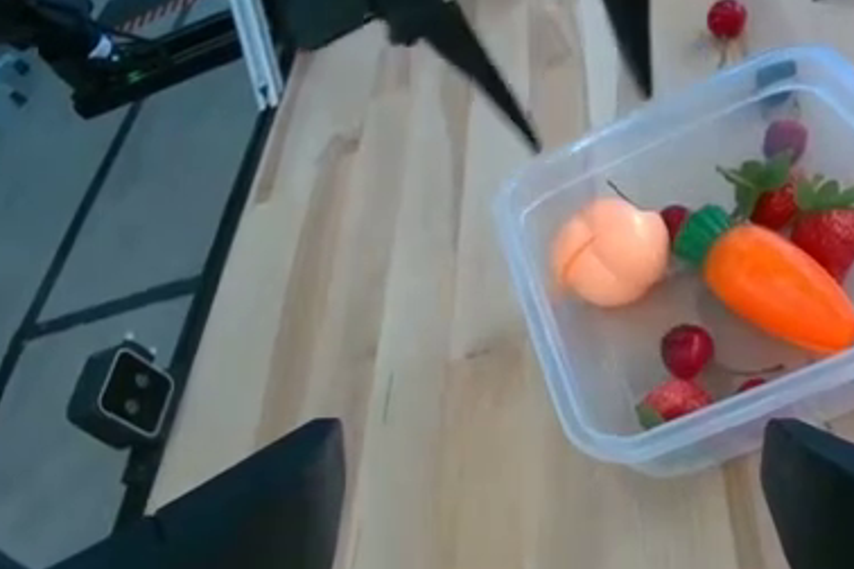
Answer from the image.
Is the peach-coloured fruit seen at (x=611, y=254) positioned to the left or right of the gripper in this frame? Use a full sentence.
In this image, the peach-coloured fruit seen at (x=611, y=254) sits on the gripper's right.

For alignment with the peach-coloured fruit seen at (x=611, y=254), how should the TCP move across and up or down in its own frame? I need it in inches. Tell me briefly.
Go 1.5 inches right and 1.2 inches down.

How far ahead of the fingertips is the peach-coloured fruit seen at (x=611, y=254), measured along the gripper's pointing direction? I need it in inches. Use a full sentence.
In the gripper's forward direction, the gap from the tips to the peach-coloured fruit seen at (x=611, y=254) measures 9.1 inches.

